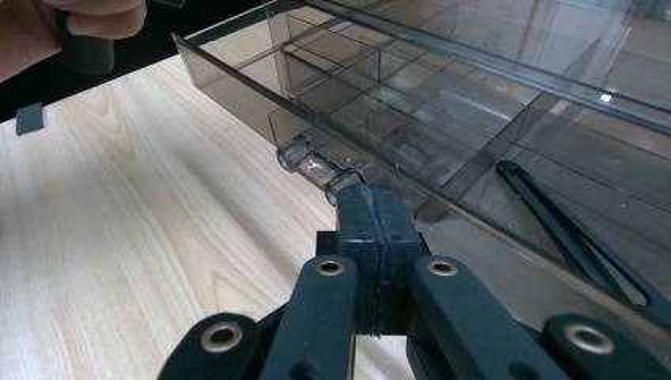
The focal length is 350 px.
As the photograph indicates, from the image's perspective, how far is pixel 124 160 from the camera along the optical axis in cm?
26.3

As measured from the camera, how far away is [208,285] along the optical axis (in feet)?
0.610

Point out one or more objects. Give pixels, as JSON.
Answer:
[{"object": "clear cylindrical handle", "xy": [317, 168]}]

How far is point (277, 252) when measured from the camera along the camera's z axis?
197 mm

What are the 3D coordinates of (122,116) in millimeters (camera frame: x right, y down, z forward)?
(-189, -65, 305)

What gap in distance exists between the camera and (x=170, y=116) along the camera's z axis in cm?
29.9

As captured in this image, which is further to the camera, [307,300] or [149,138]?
[149,138]

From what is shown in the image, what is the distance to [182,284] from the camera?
0.188 m

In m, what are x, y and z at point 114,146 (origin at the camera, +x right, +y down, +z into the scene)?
(-0.178, -0.035, 0.277)

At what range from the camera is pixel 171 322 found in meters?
0.174

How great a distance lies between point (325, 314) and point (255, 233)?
0.511 feet

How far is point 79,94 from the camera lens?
13.29 inches

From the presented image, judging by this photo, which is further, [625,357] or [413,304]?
[413,304]

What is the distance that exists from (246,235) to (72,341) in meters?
0.099

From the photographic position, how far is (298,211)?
215 mm

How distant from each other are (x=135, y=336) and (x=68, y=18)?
160 mm

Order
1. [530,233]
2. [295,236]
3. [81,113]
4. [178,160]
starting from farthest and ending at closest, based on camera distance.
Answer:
[81,113] → [178,160] → [295,236] → [530,233]

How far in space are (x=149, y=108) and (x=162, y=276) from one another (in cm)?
18.3
